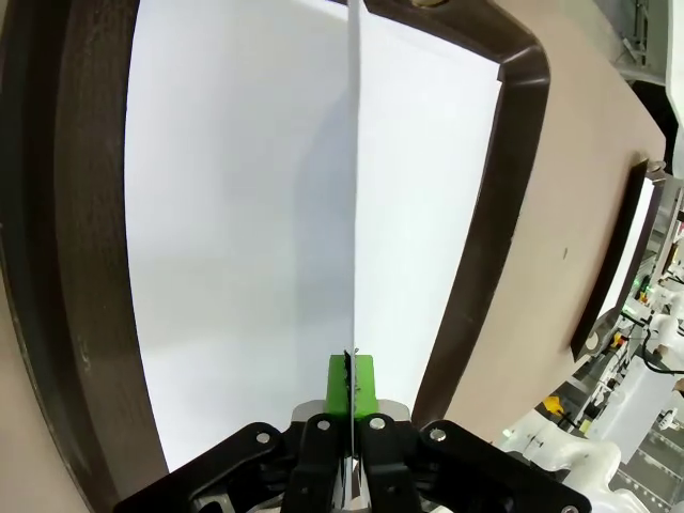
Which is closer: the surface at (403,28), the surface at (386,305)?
surface at (403,28)
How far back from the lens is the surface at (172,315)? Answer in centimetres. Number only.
16.1
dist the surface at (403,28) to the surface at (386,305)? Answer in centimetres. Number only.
16.5
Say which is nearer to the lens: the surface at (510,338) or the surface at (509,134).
surface at (509,134)
